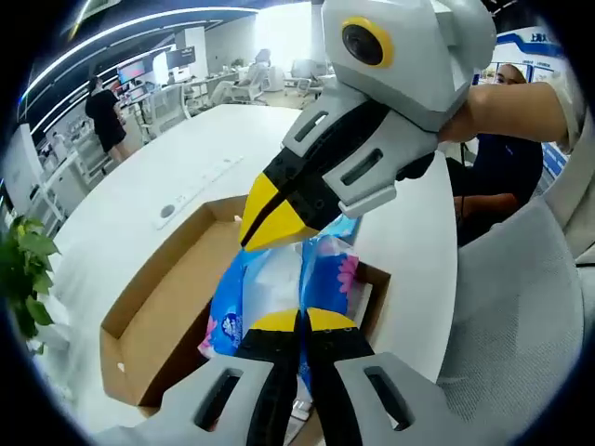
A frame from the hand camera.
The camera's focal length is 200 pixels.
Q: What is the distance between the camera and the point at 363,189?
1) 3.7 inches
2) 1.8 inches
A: 1) 3.7 inches
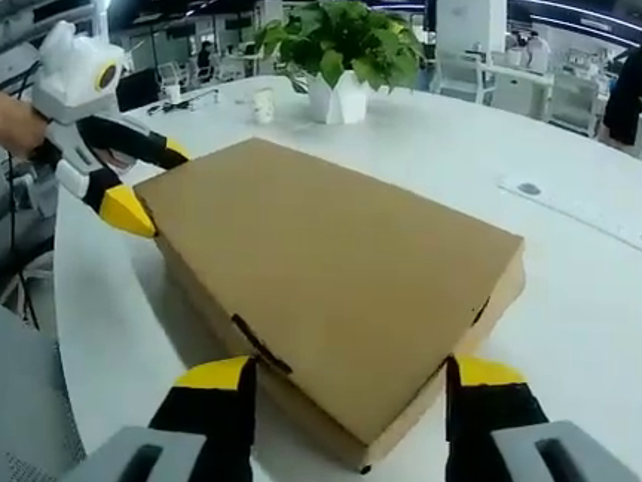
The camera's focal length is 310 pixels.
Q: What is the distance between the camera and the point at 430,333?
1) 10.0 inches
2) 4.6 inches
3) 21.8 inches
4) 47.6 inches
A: 2) 4.6 inches
